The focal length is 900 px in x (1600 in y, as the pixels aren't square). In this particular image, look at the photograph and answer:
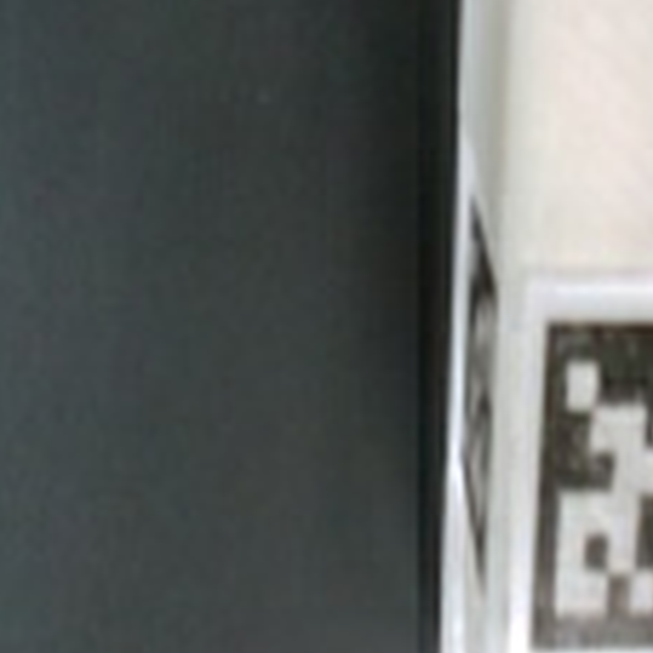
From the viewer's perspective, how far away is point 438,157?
0.11 meters

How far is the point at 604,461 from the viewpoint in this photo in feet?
0.27

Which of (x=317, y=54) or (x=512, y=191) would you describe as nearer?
(x=512, y=191)

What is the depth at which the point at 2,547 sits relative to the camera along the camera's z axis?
4.75 inches

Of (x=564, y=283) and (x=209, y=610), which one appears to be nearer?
(x=564, y=283)

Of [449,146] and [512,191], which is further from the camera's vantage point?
[449,146]

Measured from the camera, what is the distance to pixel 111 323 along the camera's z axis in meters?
0.11

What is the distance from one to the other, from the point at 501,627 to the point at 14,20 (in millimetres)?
65

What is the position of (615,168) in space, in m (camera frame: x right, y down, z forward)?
(0.025, -0.008, 0.076)

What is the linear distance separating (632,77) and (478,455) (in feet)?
0.09

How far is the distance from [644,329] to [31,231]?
0.233 ft

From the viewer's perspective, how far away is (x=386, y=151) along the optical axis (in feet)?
0.35

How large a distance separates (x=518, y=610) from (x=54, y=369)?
2.38 inches

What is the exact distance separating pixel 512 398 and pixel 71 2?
56 mm

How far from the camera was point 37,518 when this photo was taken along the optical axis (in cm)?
12.0

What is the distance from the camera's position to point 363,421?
0.381 feet

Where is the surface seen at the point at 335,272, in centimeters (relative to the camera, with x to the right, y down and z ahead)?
(0.1, -0.4, 11.2)

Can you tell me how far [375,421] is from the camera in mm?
116

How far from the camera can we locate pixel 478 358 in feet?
0.30

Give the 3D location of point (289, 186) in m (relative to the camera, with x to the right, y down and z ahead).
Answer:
(-0.004, -0.009, 0.109)

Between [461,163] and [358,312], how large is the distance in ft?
0.06
